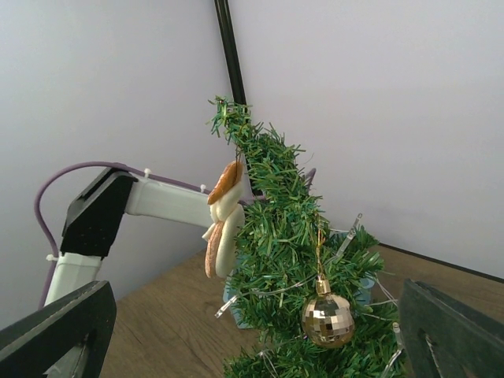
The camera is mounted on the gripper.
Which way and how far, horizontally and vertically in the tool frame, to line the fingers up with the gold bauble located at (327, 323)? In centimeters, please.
4.9 centimeters to the right, then 9.7 centimeters down.
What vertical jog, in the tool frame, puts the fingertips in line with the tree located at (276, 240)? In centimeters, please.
7.3 centimeters down.
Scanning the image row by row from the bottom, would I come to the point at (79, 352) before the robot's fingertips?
Yes.
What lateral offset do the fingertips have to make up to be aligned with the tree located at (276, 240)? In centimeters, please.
1.7 centimeters to the right.
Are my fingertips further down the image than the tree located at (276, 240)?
Yes.
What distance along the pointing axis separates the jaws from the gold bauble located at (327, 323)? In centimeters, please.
~7.6 centimeters.
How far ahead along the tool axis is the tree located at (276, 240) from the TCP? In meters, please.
~0.139 meters.
